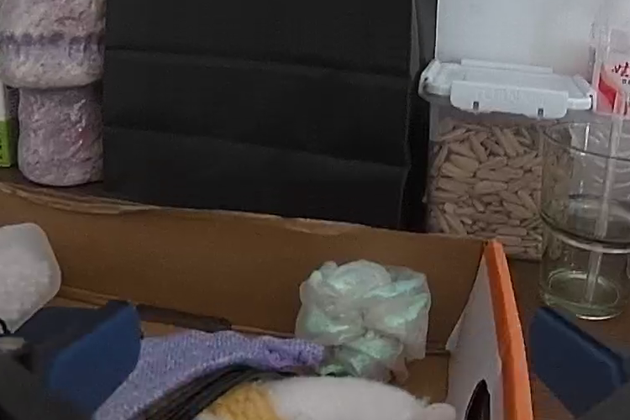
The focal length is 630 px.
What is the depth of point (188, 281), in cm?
33.3
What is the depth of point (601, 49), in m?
0.437
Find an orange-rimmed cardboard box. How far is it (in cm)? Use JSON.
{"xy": [243, 252], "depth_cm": 32.1}
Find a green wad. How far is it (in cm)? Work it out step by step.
Position in the image: (364, 307)
Edge pixels: (299, 310), (428, 326)
Apparent size = √((428 - 299)² + (326 - 310)²) = 130 px
True size ≈ 5.9 cm
Distance from the camera = focal length · true size / apparent size = 630 · 5.9 / 130 = 28.6 cm
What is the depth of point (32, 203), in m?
0.340
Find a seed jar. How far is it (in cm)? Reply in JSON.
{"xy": [490, 151], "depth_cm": 41.9}
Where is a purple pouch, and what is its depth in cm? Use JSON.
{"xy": [209, 357], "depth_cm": 20.4}
